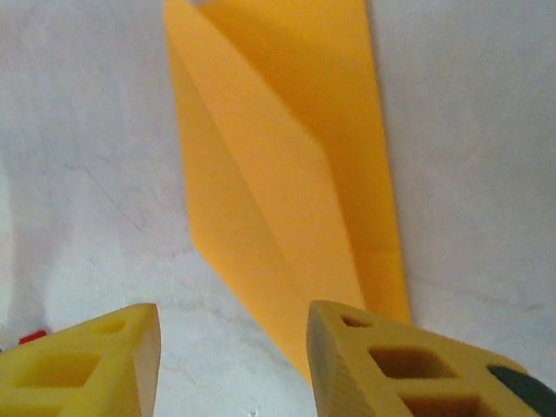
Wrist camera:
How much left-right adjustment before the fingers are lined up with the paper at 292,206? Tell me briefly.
Close to 2.3 cm right.

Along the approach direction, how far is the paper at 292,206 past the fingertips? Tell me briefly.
Roughly 7.1 cm ahead of the tips.

